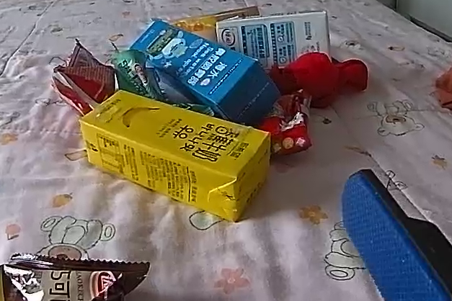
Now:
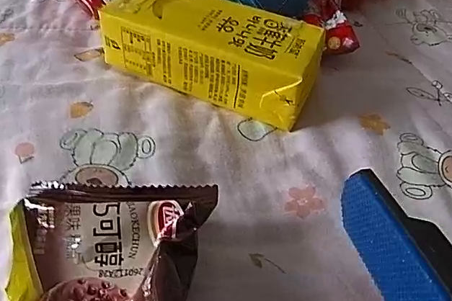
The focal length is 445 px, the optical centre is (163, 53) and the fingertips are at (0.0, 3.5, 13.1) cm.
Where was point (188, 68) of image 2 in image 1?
[149, 169]
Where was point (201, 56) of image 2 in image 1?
[158, 159]
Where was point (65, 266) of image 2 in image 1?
out of view
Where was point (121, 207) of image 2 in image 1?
[71, 274]
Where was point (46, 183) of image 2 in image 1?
[23, 255]
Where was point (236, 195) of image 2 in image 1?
[174, 273]
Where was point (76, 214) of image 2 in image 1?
[39, 278]
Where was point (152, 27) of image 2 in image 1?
[120, 134]
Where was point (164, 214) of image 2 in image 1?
[102, 281]
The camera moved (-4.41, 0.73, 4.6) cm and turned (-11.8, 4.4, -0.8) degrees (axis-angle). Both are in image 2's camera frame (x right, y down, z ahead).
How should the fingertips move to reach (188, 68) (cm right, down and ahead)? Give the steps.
Match in image 1: (149, 169)
Lens distortion: small
Without the rotation = (149, 169) rotated by (11.8, -4.4, 0.8) degrees = (115, 75)
Disparity in x = 115 − 188 = -73 px
Pixels from centre = 115 − 163 = -48 px
Depth = (focal length × move right − pixels from centre × move ahead) ÷ disparity = (445 × (-4.41) − (-48) × 4.6) ÷ (-73) = (-1962.45 − (-220.8)) ÷ (-73) = -1741.65 ÷ (-73) = 23.9 cm
Right of the camera = (x − centre x) × depth ÷ focal length = (188 − 163) × 23.9 ÷ 445 = 1.3 cm
Down from the camera = (y − centre y) × depth ÷ focal length = (68 − 53) × 23.9 ÷ 445 = 0.8 cm
Offset = (right, down, depth) − fingertips = (1.3, 0.8, 23.9) − (0.0, 3.5, 13.1) = (1.3, -2.7, 10.8) cm
Between the fingers? no
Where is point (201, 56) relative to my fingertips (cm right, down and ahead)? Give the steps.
Match in image 1: (158, 159)
Lens distortion: small
Without the rotation = (158, 159) rotated by (11.8, -4.4, 0.8) degrees = (123, 65)
Disparity in x = 123 − 201 = -78 px
Pixels from centre = 123 − 163 = -40 px
Depth = (focal length × move right − pixels from centre × move ahead) ÷ disparity = (445 × (-4.41) − (-40) × 4.6) ÷ (-78) = (-1962.45 − (-184)) ÷ (-78) = -1778.45 ÷ (-78) = 22.8 cm
Right of the camera = (x − centre x) × depth ÷ focal length = (201 − 163) × 22.8 ÷ 445 = 1.9 cm
Down from the camera = (y − centre y) × depth ÷ focal length = (56 − 53) × 22.8 ÷ 445 = 0.2 cm
Offset = (right, down, depth) − fingertips = (1.9, 0.2, 22.8) − (0.0, 3.5, 13.1) = (1.9, -3.3, 9.7) cm
Between the fingers? no
